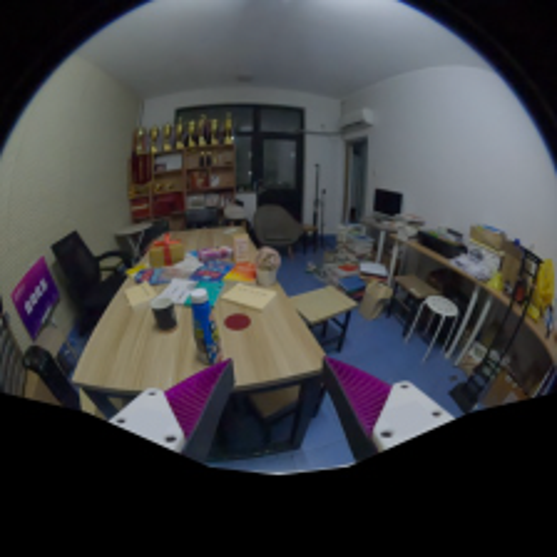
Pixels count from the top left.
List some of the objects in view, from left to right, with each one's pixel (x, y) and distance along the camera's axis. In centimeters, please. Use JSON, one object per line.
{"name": "gold trophy", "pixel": [140, 140], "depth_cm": 250.1}
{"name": "black cup", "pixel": [162, 309], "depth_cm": 62.1}
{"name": "black office chair", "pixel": [202, 217], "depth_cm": 276.9}
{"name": "blue spray can", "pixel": [205, 326], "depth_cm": 50.1}
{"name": "dark red round coaster", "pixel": [237, 322], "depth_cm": 74.7}
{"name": "gray armchair", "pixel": [274, 227], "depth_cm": 322.4}
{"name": "white air conditioner", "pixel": [359, 118], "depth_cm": 254.6}
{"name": "black computer monitor", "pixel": [386, 202], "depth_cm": 263.3}
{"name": "wooden stool", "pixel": [416, 287], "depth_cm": 168.8}
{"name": "white round stool", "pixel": [436, 304], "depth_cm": 140.0}

